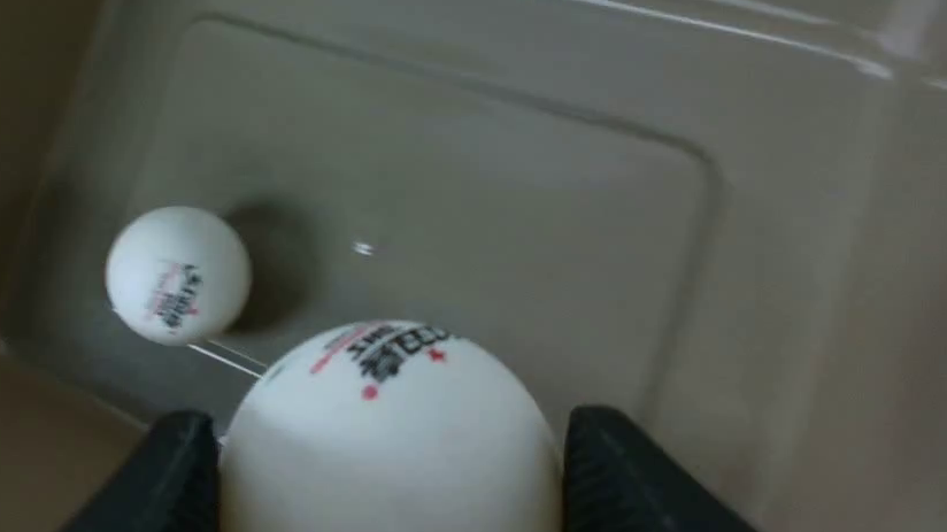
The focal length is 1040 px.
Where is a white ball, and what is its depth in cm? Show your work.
Location: (391, 478)
Edge pixels: (221, 466), (557, 466)
Apparent size = 557 − 221 = 336 px
Physical size ≈ 3.6 cm
Depth = focal length × physical size ÷ apparent size = 1040 × 3.6 ÷ 336 = 11.1 cm
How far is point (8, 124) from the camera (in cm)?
35.3
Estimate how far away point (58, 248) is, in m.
0.35
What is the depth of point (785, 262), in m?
0.25
